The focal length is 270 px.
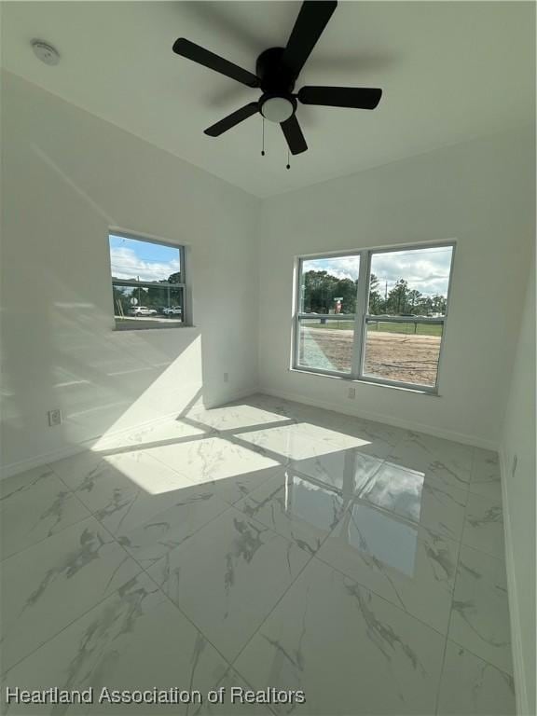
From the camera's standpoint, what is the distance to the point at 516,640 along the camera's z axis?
1117 mm

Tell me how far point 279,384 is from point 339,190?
262cm

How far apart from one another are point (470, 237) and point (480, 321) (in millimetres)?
791

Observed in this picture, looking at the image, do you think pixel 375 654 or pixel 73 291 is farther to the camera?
pixel 73 291

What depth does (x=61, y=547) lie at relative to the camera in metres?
1.51

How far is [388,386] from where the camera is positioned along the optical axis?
322 centimetres

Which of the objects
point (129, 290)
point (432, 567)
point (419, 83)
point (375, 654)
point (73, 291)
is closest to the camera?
point (375, 654)

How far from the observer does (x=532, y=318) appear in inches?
75.9

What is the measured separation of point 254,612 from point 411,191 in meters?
3.58

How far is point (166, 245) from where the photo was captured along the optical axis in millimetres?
3020

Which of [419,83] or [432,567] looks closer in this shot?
[432,567]

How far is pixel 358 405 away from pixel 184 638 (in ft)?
9.10

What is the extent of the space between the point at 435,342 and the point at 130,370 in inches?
126

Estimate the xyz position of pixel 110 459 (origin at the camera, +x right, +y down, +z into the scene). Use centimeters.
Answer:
(-137, 88, 238)

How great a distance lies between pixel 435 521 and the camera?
1.77m

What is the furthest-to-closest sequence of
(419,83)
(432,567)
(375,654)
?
(419,83) → (432,567) → (375,654)

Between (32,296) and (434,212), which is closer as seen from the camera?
(32,296)

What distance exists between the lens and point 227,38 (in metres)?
1.64

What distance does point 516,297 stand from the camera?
2.43 m

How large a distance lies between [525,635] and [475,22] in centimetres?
290

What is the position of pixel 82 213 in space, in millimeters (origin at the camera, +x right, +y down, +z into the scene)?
(-1562, -1210, 2305)

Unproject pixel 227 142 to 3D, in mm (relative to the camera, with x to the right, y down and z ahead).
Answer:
(-380, -2022, 2570)

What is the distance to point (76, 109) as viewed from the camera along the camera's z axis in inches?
86.3
